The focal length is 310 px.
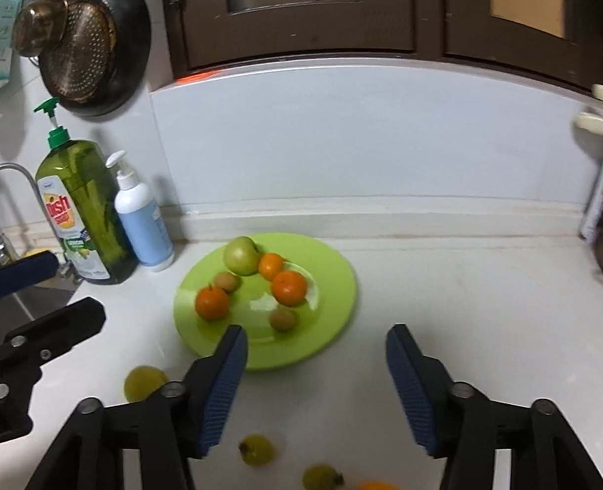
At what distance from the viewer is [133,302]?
1.263 ft

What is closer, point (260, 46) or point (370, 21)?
point (370, 21)

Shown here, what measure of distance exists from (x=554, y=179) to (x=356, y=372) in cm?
43.5

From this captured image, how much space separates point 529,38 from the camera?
0.950ft

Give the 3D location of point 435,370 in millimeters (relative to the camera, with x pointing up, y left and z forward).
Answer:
(-39, -42, 83)

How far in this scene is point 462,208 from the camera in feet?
1.348

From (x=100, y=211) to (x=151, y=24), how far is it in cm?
27.3

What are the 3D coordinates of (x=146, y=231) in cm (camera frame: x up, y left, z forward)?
(1.9, 21.8, 38.9)

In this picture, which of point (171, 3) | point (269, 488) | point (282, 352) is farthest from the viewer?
point (171, 3)

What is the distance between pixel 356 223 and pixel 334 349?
0.202m

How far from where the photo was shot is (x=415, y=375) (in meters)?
0.083

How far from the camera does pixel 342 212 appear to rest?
0.434m

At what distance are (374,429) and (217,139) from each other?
1.292 feet

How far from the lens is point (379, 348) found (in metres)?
0.299

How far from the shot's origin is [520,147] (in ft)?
1.135

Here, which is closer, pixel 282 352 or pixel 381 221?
pixel 282 352

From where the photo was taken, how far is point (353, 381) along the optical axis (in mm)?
272

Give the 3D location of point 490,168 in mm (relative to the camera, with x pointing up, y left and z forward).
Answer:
(113, -276, 376)

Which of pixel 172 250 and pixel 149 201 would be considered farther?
pixel 172 250

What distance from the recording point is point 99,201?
0.355m

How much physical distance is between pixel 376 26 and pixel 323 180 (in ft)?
0.787

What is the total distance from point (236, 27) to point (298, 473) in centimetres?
53.3

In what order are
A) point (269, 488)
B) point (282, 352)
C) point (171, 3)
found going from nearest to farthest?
point (269, 488)
point (282, 352)
point (171, 3)
